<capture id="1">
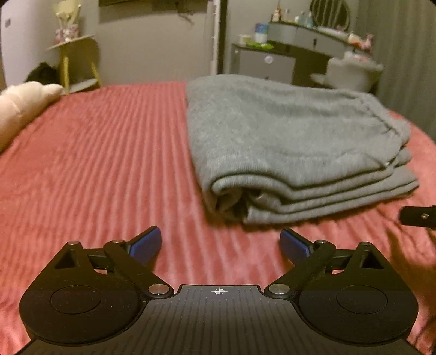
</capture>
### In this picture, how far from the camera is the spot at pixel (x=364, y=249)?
7.8 cm

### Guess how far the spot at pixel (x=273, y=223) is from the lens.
16.0 cm

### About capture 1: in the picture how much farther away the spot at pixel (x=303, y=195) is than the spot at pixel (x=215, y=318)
10.5 cm

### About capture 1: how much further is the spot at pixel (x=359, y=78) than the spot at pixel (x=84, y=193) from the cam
96.6 cm

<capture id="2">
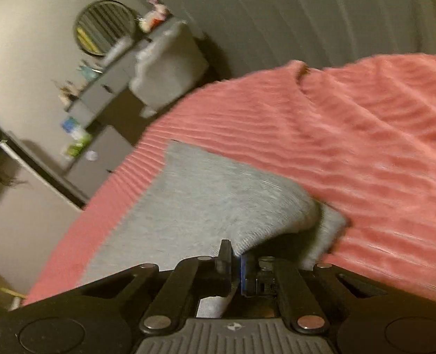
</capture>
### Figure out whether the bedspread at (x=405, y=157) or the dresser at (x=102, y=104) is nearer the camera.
the bedspread

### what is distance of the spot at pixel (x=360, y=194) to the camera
19.3 cm

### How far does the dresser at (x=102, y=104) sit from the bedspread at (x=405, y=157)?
167.4 cm

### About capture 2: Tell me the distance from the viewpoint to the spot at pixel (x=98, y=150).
152.7 cm

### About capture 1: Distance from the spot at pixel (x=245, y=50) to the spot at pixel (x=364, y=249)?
156.7 cm

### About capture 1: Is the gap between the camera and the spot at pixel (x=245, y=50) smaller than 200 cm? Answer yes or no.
yes

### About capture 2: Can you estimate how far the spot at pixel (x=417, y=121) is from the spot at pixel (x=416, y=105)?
2.2 cm

